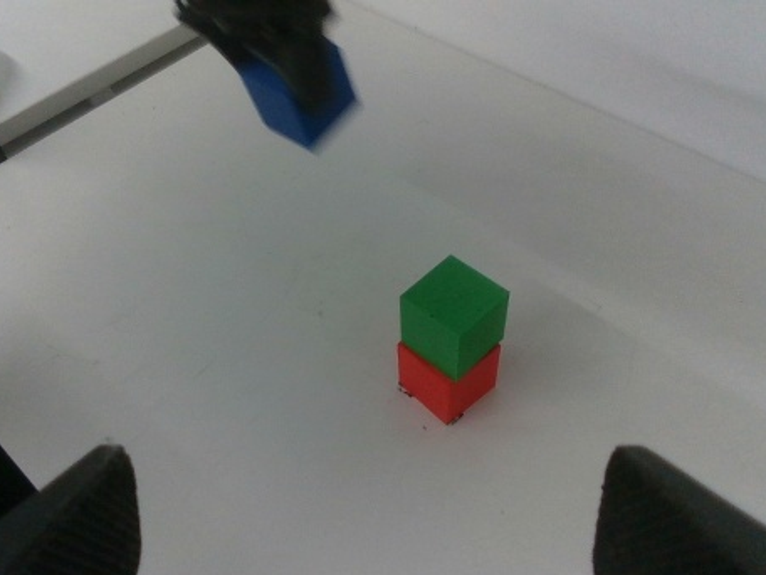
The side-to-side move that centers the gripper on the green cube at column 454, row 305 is 70mm to the right.
